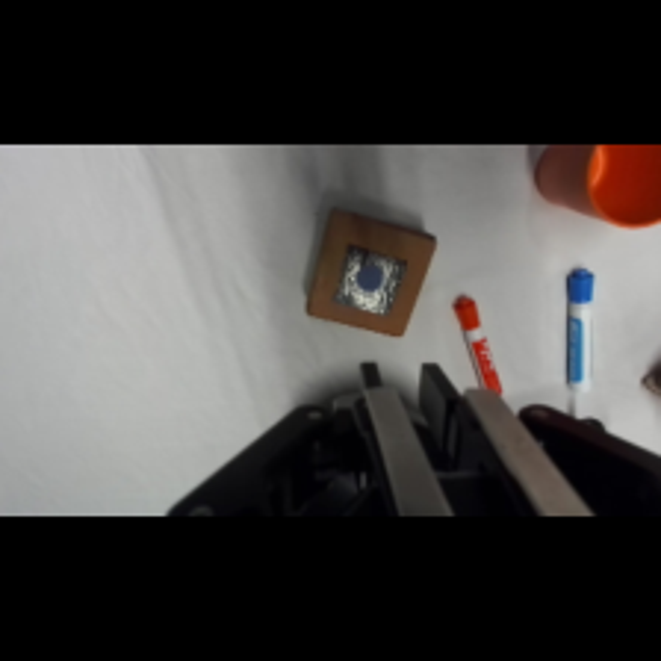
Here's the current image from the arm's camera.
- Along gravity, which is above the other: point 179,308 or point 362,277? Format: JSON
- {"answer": "point 362,277"}
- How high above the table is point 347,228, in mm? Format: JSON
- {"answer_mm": 38}
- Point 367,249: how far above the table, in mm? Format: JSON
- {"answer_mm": 38}
